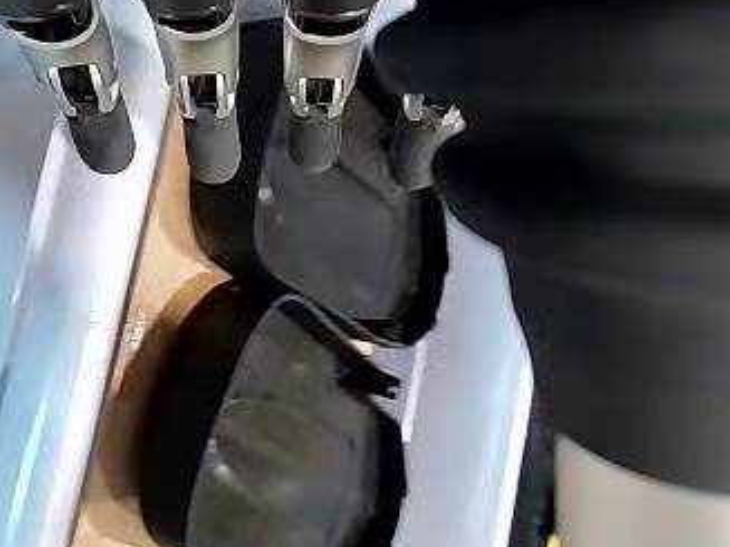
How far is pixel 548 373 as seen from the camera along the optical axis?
0.07 meters

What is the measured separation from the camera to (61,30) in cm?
11.5

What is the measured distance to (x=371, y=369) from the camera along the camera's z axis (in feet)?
1.41

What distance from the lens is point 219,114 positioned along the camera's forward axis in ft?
0.52

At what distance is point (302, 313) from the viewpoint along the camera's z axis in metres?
0.36

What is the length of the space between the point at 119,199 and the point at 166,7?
114mm

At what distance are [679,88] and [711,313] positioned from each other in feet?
0.06

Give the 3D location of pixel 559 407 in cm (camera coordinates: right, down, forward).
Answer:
(1.8, 1.3, 7.2)

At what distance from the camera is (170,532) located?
29.7 centimetres

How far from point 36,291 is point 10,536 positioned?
79 millimetres

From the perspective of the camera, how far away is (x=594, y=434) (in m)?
0.07

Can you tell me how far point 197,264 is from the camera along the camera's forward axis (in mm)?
336

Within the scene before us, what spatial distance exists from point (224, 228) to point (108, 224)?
0.10 meters

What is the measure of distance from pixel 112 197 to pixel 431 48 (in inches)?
7.33

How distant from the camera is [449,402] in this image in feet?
1.66

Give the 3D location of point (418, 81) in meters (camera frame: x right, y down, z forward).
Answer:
(0.005, -0.018, 0.070)

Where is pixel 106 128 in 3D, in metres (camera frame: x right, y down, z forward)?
(-0.055, -0.031, 0.145)

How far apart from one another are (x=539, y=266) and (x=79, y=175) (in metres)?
0.20

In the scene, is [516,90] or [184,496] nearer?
[516,90]

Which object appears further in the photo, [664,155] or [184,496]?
[184,496]
